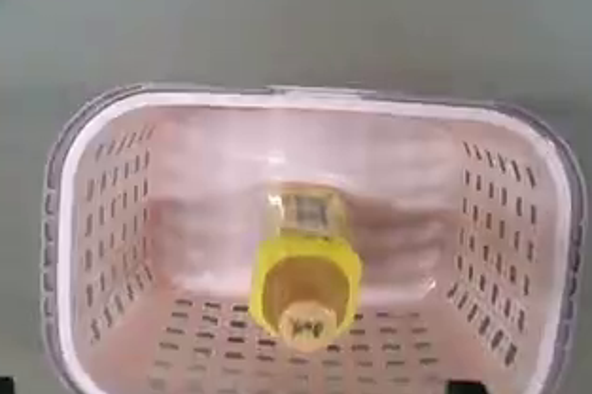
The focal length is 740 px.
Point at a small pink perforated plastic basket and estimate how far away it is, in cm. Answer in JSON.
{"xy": [462, 194], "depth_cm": 55.4}
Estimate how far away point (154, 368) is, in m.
0.47
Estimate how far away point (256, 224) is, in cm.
58.1
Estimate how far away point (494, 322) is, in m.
0.48
